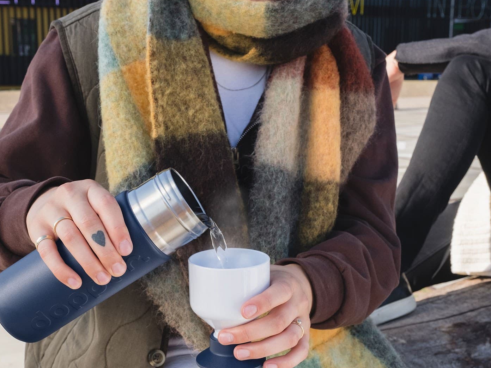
Identify the one closer to the camera: point <109, 15> or the navy insulated bottle located at <151, 248>. Answer in a sentence.
Answer:
The navy insulated bottle located at <151, 248> is nearer.
depth of the white drinking cup located at <226, 284>
Roughly is fine. Answer in a sentence.
Answer:
I'd say 893 mm.
From this vantage point, how far off is point <51, 230>? Roughly is fine. Answer in a sentence.
Answer:
It's about 904 mm away.
What's the distance from my viewpoint to point <242, 83>? Roughly is fine. Tell me briefly.
Answer:
About 1133 mm.
Distance of point <214, 310> from the lens? Roughly is fine. Tell me briefly.
Answer:
905 mm.
Roughly how far is the white drinking cup located at <226, 284> from the navy insulated bottle located at <151, 248> in the actual scene? Roughly is fine. Answer in a sentence.
Answer:
The distance is about 74 mm.
